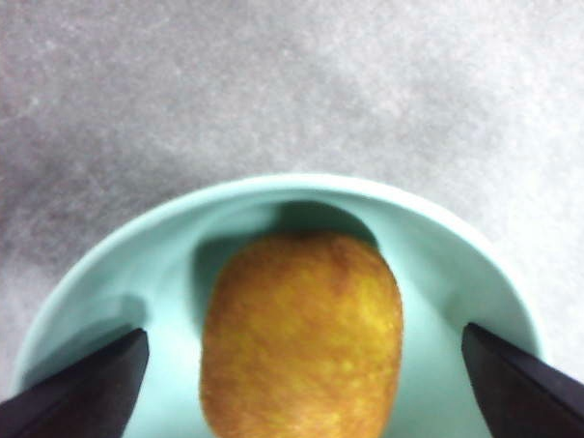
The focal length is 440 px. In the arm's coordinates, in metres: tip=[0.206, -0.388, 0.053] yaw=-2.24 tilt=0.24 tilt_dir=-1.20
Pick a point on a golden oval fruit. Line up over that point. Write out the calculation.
Golden oval fruit: at (300, 343)
Going straight down, the gripper lands at: (311, 337)
Offset right in the image: about -0.004 m
Offset up in the image: about 0.003 m
Image right, in the arm's axes = (cos(yaw), sin(yaw)) = (cos(-2.24), sin(-2.24)) = (-0.620, -0.784)
Image up, in the arm's axes = (-sin(yaw), cos(yaw)) = (0.784, -0.620)
Move = offset right * image right + offset up * image up = -0.004 * (-0.620, -0.784) + 0.003 * (0.784, -0.620) = (0.005, 0.001) m
Goal = tip + move = (0.206, -0.388) + (0.005, 0.001) = (0.211, -0.387) m
Distance to move = sqrt(0.005^2 + 0.001^2) = 0.005 m
Lined up to begin with (within 0.02 m)? 0.005 < 0.02, so yes
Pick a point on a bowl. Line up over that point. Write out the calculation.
Bowl: at (445, 242)
Going straight down, the gripper lands at: (311, 337)
Offset right in the image: about 0.038 m
Offset up in the image: about 0.026 m
Image right, in the arm's axes = (cos(yaw), sin(yaw)) = (cos(-2.24), sin(-2.24)) = (-0.620, -0.784)
Image up, in the arm's axes = (-sin(yaw), cos(yaw)) = (0.784, -0.620)
Move = offset right * image right + offset up * image up = 0.038 * (-0.620, -0.784) + 0.026 * (0.784, -0.620) = (-0.003, -0.046) m
Goal = tip + move = (0.206, -0.388) + (-0.003, -0.046) = (0.203, -0.434) m
Distance to move = sqrt((-0.003)^2 + (-0.046)^2) = 0.046 m
Lined up to begin with (within 0.02 m)? 0.046 >= 0.02, so no
